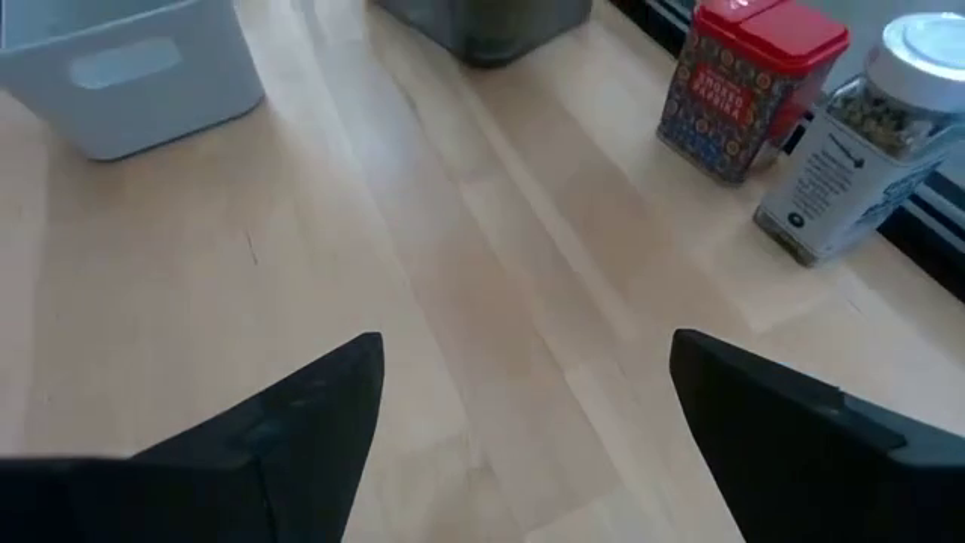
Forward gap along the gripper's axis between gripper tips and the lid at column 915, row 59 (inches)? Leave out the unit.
3.8
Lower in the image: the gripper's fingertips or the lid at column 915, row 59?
the gripper's fingertips
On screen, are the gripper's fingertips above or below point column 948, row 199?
below
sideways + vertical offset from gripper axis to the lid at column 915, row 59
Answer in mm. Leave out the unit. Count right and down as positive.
(146, -66)
